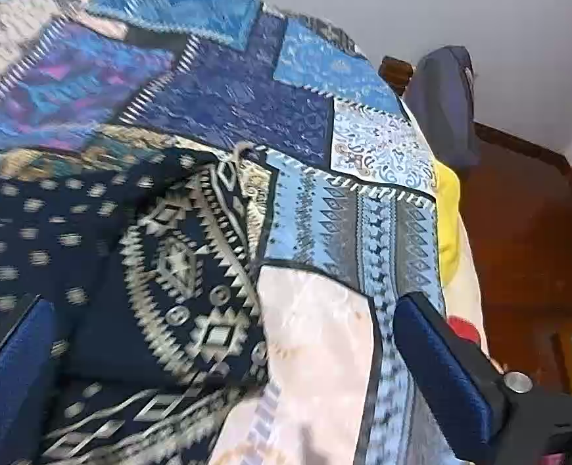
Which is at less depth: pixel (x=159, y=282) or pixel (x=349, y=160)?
pixel (x=159, y=282)
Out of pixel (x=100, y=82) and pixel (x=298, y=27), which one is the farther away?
pixel (x=298, y=27)
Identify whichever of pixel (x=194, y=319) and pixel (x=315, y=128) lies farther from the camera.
pixel (x=315, y=128)
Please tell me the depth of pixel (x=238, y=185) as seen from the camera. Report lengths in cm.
28.2
